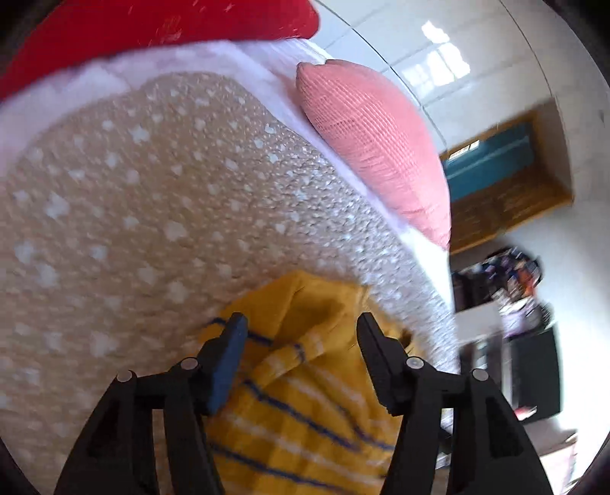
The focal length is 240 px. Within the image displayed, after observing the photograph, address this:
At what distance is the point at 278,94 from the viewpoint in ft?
1.069

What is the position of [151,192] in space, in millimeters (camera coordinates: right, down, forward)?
(-117, -49, 149)

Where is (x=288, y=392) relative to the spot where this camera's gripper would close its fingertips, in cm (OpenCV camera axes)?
(-0.9, 5.3, 0.2)

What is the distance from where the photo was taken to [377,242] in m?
0.366

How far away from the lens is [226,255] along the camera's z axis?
0.597 ft

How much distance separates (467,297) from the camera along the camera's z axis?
1760 mm

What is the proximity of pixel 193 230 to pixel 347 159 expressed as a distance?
285mm

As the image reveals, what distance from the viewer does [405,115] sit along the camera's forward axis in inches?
11.88

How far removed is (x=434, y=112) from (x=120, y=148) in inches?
80.53

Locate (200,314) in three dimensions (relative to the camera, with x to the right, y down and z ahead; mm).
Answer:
(-72, 41, 151)

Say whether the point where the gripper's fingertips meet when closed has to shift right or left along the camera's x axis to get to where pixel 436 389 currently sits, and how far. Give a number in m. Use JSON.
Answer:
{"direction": "right", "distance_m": 0.044}

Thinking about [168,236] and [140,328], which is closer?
[140,328]

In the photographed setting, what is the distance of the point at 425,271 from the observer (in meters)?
0.502

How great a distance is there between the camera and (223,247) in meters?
0.182

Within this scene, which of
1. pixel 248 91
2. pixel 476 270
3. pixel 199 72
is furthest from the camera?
pixel 476 270

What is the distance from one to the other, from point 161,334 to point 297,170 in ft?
0.796

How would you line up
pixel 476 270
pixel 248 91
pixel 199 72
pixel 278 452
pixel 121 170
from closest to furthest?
pixel 278 452, pixel 121 170, pixel 199 72, pixel 248 91, pixel 476 270

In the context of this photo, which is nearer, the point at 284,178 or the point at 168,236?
the point at 168,236

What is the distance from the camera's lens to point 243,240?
198mm

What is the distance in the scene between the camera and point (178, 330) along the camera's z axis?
135mm

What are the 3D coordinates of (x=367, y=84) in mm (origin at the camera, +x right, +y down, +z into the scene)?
(96, -254, 268)

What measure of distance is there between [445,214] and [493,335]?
4.857 feet

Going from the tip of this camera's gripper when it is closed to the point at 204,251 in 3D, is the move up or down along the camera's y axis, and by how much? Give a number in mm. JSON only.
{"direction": "up", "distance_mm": 38}

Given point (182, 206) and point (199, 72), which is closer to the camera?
point (182, 206)

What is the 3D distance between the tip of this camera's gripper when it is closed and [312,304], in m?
0.058

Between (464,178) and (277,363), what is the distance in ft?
11.147

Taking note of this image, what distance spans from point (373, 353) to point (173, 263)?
0.457 feet
